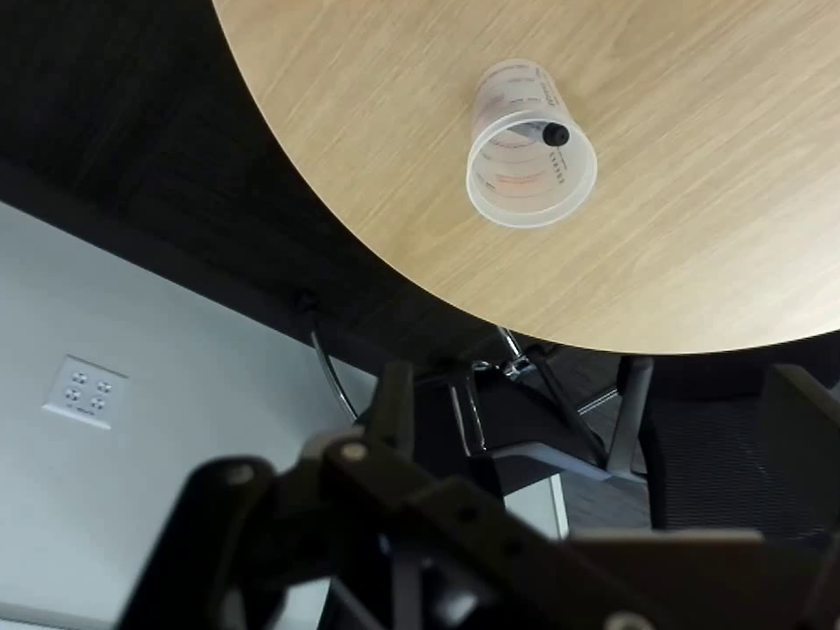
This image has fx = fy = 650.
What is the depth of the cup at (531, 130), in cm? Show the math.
True span ≈ 12.6 cm
Edge pixels: (531, 62), (531, 228)
Span in the image = 228 - 62 = 166 px
Depth = focal length × true span / span in the image = 650 × 12.6 / 166 = 49.3 cm
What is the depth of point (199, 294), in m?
1.48
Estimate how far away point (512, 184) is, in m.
0.48
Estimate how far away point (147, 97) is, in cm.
122.7
